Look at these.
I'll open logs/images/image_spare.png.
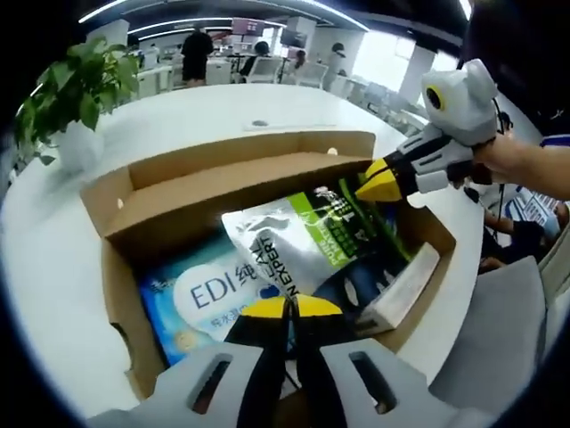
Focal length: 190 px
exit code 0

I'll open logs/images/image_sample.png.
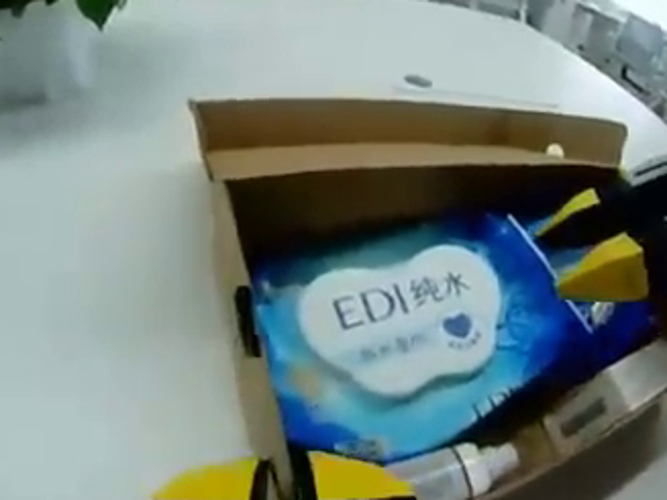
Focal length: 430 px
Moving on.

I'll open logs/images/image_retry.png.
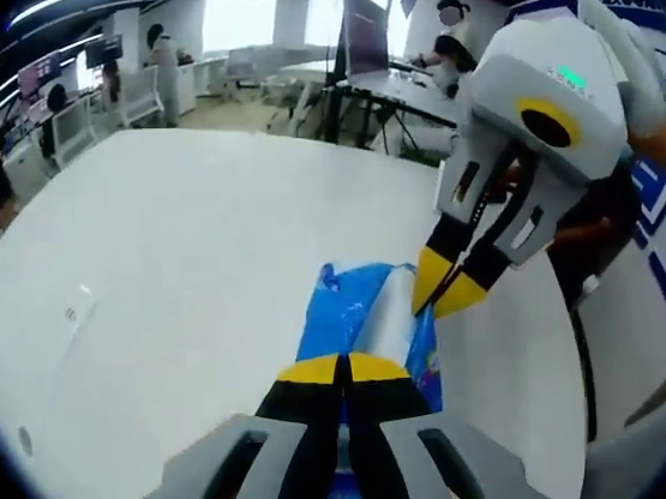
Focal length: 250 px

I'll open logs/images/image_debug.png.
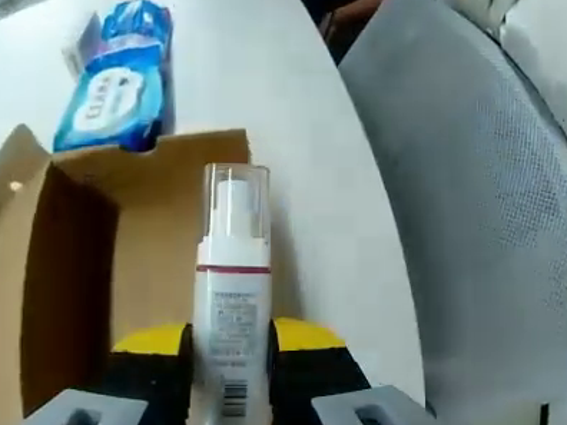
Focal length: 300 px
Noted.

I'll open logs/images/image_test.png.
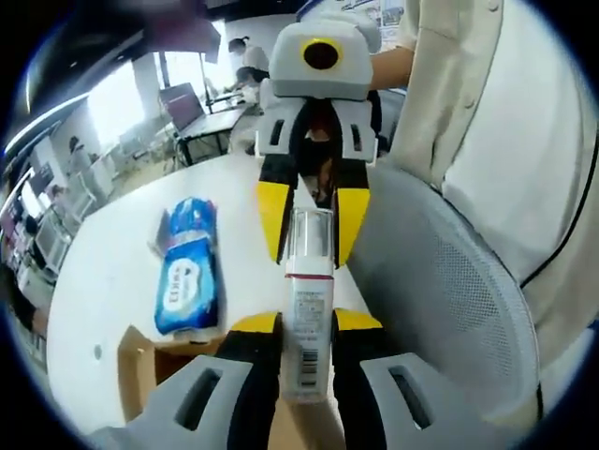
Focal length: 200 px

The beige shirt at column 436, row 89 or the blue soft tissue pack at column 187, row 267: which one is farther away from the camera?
blue soft tissue pack
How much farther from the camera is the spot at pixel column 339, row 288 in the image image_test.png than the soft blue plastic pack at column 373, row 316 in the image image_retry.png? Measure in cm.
15.2
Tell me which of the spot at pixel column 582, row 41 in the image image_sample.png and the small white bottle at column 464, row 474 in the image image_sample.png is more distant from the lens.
spot at pixel column 582, row 41 in the image image_sample.png
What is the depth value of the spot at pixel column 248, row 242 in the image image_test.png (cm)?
38.0
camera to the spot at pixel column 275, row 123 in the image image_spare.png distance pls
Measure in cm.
45.2
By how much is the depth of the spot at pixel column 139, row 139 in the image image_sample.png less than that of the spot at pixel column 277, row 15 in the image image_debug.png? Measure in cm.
7.8
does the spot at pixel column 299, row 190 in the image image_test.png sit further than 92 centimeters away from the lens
no
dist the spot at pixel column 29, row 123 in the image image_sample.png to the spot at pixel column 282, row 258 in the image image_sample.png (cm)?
36.0
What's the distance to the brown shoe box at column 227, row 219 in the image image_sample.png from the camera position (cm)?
17.1
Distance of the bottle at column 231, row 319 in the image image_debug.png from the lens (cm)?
9.9
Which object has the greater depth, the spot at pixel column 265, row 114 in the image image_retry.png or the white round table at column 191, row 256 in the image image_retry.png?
spot at pixel column 265, row 114 in the image image_retry.png
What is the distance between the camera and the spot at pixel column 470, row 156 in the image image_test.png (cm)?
15.1
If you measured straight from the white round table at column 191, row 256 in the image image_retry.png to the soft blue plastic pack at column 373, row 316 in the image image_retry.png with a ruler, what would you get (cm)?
20.7
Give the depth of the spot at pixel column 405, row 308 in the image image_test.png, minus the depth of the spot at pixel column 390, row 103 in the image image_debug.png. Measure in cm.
-7.8
